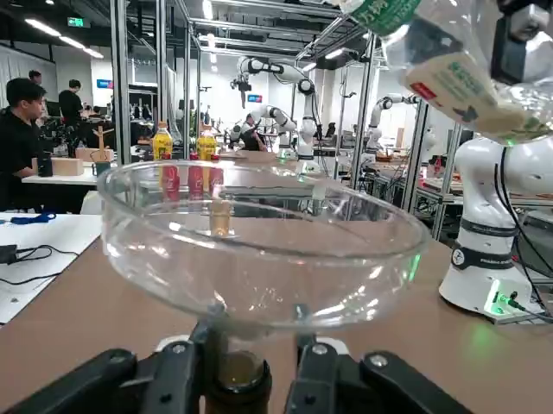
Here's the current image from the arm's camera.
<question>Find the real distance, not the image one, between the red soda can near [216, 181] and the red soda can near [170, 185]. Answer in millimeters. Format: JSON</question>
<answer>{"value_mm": 31}</answer>
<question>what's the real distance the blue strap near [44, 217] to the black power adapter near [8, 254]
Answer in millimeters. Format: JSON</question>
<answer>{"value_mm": 376}</answer>
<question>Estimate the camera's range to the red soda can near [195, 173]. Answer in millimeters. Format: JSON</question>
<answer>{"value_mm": 218}</answer>
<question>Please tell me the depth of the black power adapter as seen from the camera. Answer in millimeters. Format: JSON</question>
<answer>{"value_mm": 853}</answer>
